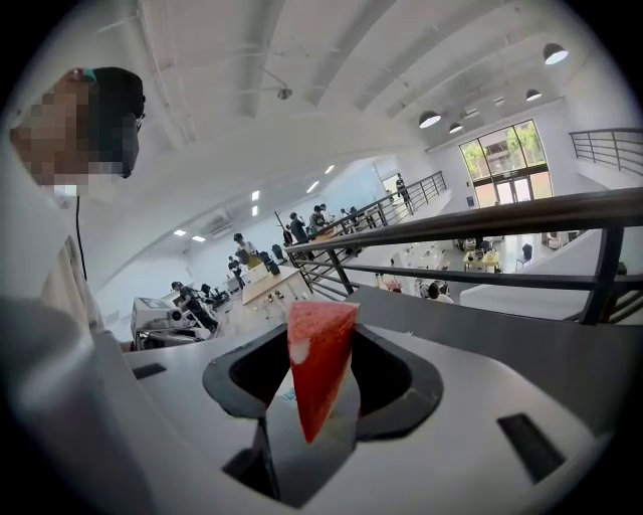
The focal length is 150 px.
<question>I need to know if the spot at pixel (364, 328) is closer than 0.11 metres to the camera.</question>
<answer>Yes.</answer>
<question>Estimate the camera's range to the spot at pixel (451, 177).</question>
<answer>418 centimetres.</answer>
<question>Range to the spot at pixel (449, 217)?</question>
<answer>38 centimetres.</answer>
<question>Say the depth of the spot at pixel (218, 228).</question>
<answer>547 centimetres.</answer>
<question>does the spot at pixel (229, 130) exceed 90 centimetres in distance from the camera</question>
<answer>Yes.</answer>
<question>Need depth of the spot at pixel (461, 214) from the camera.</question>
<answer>35 centimetres.</answer>
